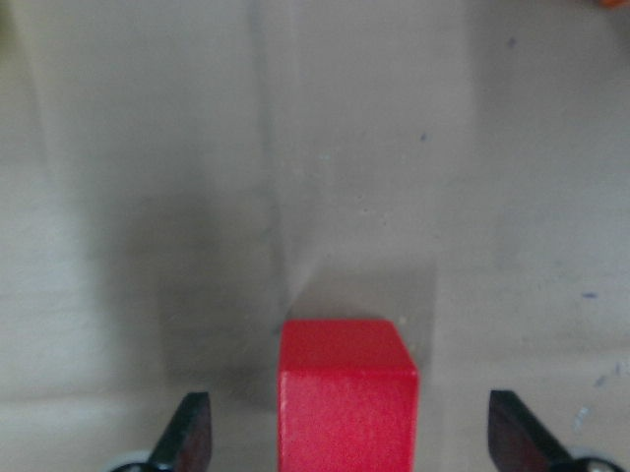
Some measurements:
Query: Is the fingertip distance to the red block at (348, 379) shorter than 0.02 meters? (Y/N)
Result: Y
